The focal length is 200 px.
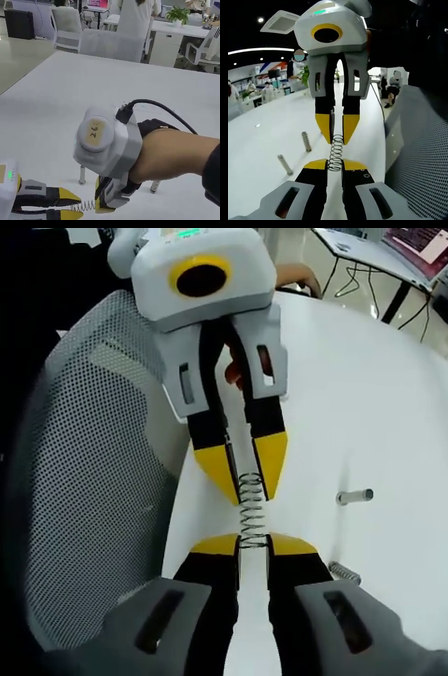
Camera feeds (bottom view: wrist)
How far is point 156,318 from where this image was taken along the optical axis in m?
0.082

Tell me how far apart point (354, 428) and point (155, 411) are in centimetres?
25.2

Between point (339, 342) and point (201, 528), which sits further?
point (339, 342)

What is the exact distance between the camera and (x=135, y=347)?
172 mm

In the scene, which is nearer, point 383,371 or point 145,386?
point 145,386

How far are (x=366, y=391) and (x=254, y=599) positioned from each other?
32.0 cm

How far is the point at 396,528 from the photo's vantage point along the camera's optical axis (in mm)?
170

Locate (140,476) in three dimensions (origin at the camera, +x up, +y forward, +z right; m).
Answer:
(-0.029, 0.216, -0.098)

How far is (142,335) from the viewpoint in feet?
0.563

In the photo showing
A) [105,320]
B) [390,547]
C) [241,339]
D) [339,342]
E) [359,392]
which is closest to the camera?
[241,339]

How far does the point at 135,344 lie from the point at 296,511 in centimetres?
24.9

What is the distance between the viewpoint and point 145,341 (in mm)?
179

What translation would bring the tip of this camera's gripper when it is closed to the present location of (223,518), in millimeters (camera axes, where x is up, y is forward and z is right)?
(-13, 83, -19)

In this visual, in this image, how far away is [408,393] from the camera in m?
0.220

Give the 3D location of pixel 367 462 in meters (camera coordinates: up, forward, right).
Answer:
(-0.014, 0.202, 0.179)

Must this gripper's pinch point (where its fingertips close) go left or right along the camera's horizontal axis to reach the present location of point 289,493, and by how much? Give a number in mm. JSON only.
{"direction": "right", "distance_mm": 54}

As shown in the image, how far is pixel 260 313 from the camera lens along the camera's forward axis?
100 millimetres

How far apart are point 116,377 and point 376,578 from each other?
380 millimetres

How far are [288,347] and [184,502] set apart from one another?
26.9cm

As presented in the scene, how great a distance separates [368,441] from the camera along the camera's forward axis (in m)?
0.209

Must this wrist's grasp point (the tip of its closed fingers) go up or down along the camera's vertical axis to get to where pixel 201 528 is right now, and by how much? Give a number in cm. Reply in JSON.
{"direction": "down", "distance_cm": 2.4}

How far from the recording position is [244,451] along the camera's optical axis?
0.228 meters

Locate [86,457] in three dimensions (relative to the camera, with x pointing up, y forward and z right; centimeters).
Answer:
(-0.5, 15.2, -12.9)

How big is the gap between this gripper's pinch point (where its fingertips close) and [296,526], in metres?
0.094

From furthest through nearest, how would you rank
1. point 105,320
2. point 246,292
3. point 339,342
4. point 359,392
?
1. point 339,342
2. point 359,392
3. point 105,320
4. point 246,292

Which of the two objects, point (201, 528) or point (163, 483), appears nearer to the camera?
point (201, 528)

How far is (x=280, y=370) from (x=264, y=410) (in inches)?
1.06
